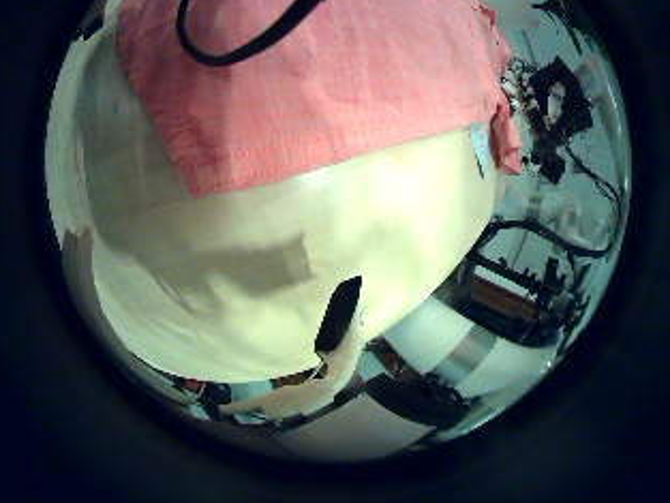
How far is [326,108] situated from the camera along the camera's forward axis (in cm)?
4.4

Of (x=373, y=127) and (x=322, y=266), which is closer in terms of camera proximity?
(x=373, y=127)

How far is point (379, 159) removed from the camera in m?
0.068

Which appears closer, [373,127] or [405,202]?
[373,127]

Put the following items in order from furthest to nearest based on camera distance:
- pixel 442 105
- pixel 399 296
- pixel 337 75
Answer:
pixel 399 296 > pixel 442 105 > pixel 337 75

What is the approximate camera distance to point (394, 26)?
0.023 m

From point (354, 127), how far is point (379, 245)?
2.71 inches

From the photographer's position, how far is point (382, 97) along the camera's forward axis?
0.049 meters

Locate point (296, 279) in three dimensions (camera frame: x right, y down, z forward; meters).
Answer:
(-0.019, 0.015, 0.086)

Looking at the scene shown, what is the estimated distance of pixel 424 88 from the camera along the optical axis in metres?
0.053

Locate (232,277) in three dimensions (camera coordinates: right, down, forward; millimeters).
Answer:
(-45, 16, 71)

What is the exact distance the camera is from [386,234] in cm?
9.8

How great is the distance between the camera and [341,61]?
0.033 meters

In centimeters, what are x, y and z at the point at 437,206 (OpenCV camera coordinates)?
(8.1, -2.8, 11.3)

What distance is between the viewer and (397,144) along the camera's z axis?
0.220ft

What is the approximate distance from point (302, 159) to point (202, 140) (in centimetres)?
3.8

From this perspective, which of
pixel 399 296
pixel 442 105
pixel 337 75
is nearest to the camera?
pixel 337 75

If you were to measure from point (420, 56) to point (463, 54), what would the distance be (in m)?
0.094

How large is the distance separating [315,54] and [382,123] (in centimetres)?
4.4

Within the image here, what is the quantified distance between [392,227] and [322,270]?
1.88 inches

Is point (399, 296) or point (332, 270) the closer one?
point (332, 270)

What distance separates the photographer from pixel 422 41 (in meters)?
0.032

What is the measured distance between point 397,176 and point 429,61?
8.6 centimetres
